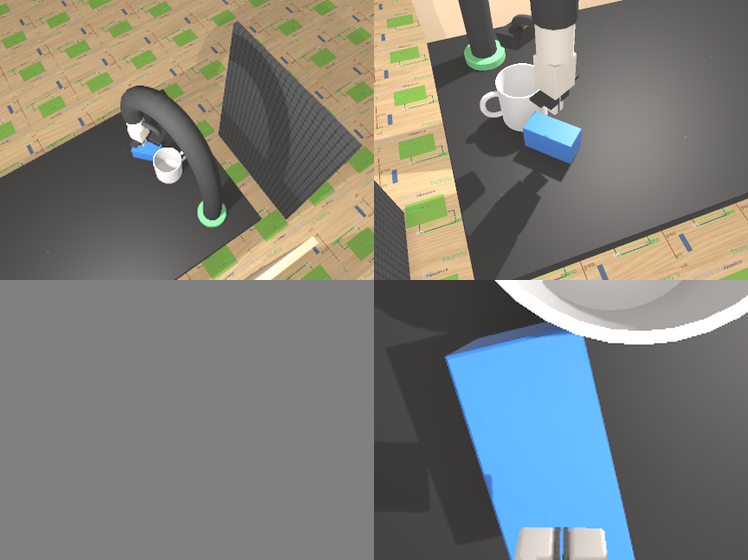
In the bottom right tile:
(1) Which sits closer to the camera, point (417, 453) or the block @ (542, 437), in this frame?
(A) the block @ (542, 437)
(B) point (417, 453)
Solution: (A)
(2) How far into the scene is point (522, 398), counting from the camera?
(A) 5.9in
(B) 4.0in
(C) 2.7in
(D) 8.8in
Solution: (A)
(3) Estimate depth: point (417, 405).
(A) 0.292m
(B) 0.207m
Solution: (B)
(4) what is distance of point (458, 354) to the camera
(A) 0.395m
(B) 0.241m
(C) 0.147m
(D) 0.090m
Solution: (C)
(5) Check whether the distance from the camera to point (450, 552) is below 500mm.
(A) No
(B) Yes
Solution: (B)
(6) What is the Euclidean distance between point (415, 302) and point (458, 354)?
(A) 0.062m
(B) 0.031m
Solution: (A)
